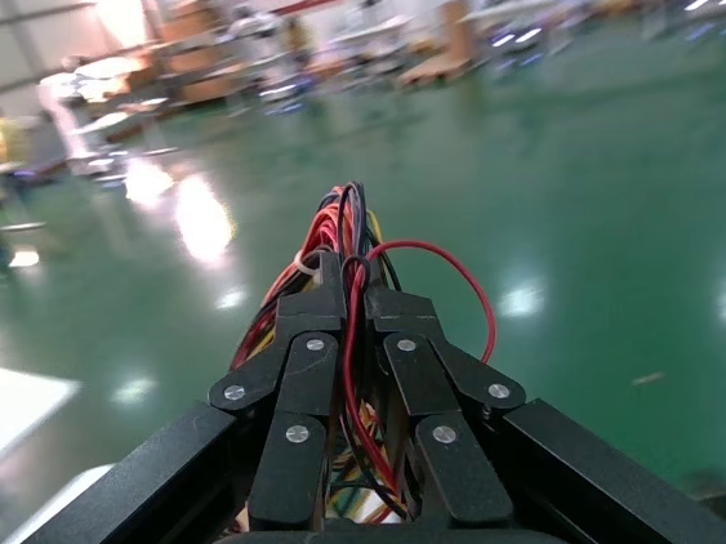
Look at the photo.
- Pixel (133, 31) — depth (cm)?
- It's 631.7 cm away.
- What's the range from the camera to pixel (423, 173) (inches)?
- 155.4 in from the camera.
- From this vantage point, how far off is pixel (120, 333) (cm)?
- Approximately 292.5 cm.
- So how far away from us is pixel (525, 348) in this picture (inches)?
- I'd say 86.3 in.
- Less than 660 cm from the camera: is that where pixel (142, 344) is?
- yes
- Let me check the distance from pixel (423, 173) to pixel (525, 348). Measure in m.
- Around 2.017 m.
